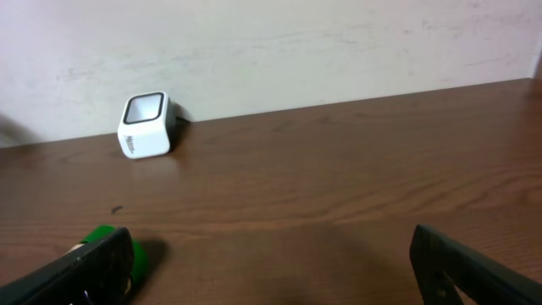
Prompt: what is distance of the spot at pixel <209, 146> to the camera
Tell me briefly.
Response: Its depth is about 51.2 centimetres.

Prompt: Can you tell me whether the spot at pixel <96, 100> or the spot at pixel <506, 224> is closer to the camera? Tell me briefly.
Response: Should be the spot at pixel <506, 224>.

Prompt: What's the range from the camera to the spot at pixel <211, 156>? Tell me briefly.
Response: Approximately 47.8 centimetres.

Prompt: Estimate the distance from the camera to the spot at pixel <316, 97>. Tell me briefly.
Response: Maybe 58.6 centimetres.

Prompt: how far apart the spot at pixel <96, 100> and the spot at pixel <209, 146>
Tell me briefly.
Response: Looks like 29.7 centimetres.

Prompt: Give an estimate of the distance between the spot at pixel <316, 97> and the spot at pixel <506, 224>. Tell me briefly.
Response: 39.0 centimetres or so.

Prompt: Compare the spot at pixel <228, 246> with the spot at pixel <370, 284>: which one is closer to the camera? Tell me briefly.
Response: the spot at pixel <370, 284>

